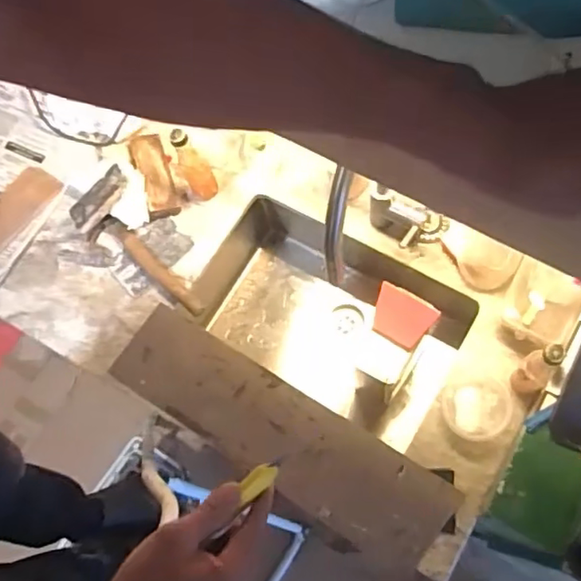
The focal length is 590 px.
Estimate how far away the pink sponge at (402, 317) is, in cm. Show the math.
Endpoints: (379, 291), (436, 324)
Actual span ≈ 11.4 cm
Span in pixels = √((436 − 379)² + (324 − 291)²) = 66 px
Depth = focal length × actual span / span in pixels = 590 × 11.4 / 66 = 101.9 cm
